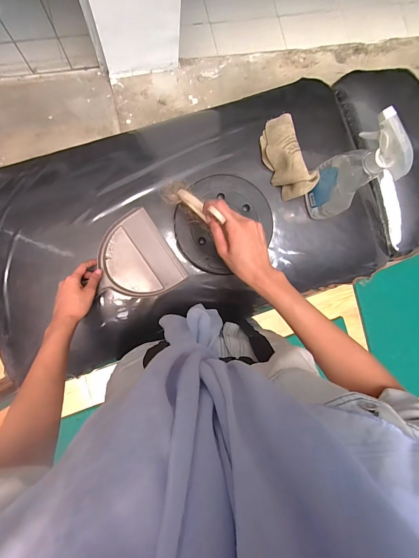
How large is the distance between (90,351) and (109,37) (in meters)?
1.118

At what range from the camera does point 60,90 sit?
45.69 inches

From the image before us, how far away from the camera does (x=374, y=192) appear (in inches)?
26.15

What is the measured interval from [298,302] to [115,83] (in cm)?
122.0

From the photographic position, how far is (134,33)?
1045 mm

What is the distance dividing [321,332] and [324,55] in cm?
145.8

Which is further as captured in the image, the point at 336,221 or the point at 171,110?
the point at 171,110

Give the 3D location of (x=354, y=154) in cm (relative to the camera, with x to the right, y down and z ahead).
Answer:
(24.1, -20.7, 48.1)

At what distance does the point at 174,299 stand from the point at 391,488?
490 millimetres

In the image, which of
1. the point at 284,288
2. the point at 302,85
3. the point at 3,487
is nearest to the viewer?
the point at 3,487

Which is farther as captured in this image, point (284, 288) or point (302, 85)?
point (302, 85)

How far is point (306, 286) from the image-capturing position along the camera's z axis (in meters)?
0.624

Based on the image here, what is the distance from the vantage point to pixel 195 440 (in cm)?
15.9

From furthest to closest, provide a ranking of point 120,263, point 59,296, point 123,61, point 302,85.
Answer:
1. point 123,61
2. point 302,85
3. point 120,263
4. point 59,296

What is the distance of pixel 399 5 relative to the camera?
1583 millimetres

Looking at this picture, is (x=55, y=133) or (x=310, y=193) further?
(x=55, y=133)

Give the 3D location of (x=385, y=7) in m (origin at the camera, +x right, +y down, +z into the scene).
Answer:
(0.964, -1.487, 1.584)

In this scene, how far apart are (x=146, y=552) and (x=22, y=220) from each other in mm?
592

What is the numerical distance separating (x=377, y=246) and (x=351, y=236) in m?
0.100

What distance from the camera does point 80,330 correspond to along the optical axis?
56.3cm

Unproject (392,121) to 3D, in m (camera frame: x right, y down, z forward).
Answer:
(0.233, -0.201, 0.371)

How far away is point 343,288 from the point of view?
1371 millimetres

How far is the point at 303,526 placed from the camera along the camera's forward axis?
0.392 ft
